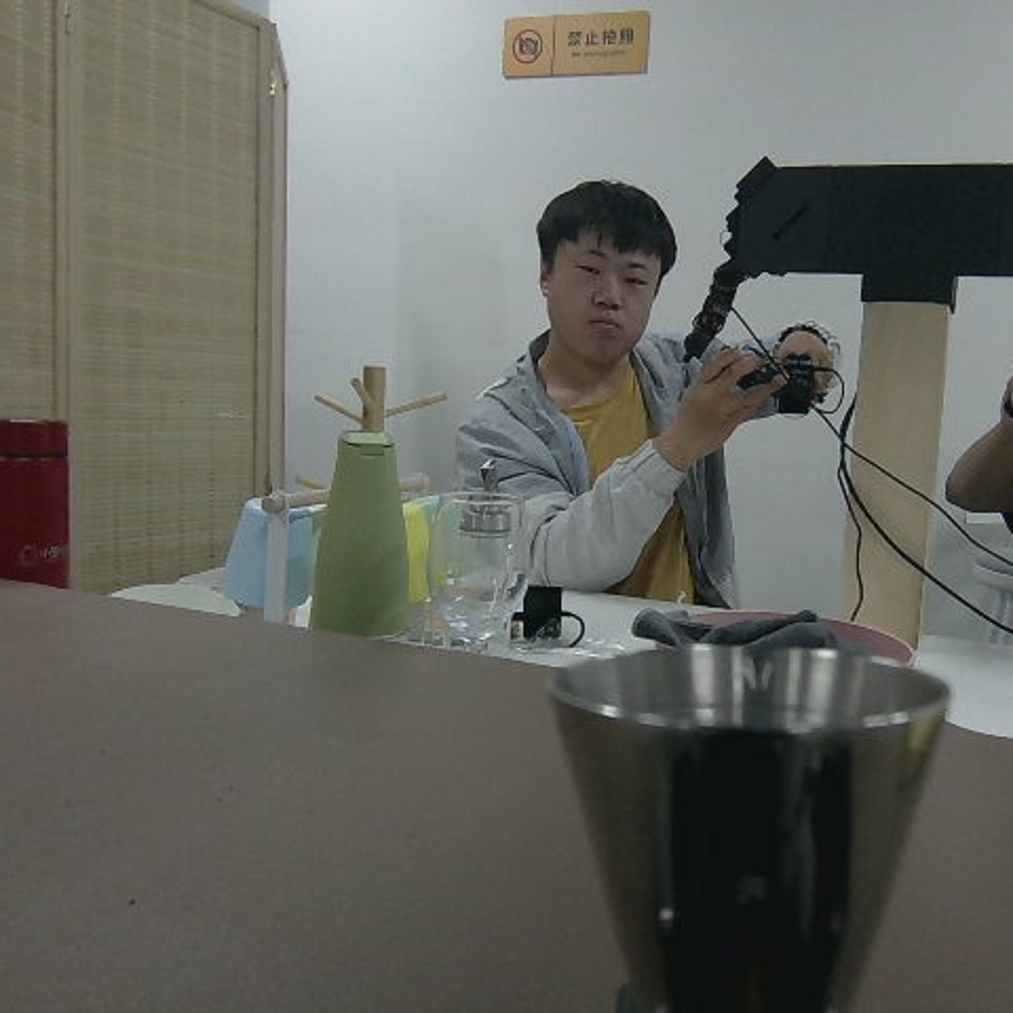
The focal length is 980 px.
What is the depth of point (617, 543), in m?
1.303
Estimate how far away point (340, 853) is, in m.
0.362
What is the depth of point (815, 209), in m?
1.130
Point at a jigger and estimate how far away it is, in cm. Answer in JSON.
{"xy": [748, 781], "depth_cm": 22.1}
